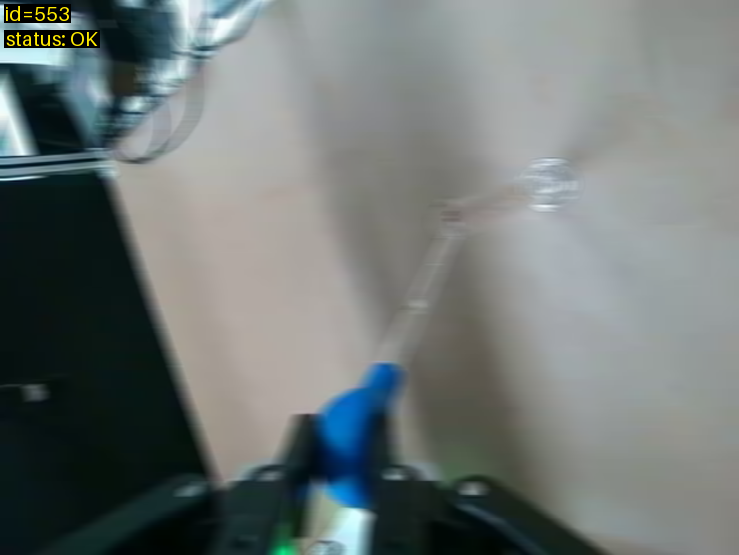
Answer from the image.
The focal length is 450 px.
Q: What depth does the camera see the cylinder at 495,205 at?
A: I'd estimate 40.3 centimetres.
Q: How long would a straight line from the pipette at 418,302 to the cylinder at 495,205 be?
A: Straight line: 20.2 centimetres.
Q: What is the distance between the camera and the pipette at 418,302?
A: That's 23.9 centimetres.
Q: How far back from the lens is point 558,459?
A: Point 558,459 sits about 60.5 centimetres away.
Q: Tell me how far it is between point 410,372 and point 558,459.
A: My estimate is 24.7 centimetres.
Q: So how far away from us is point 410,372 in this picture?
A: I'd say 73.3 centimetres.
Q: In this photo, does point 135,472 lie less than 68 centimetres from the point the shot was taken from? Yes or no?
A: no
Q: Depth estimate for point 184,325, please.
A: Approximately 121.3 centimetres.
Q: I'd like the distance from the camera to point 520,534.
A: That's 8.6 centimetres.
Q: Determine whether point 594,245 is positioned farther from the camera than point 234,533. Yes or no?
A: yes
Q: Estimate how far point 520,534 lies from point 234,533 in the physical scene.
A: Close to 5.4 centimetres.
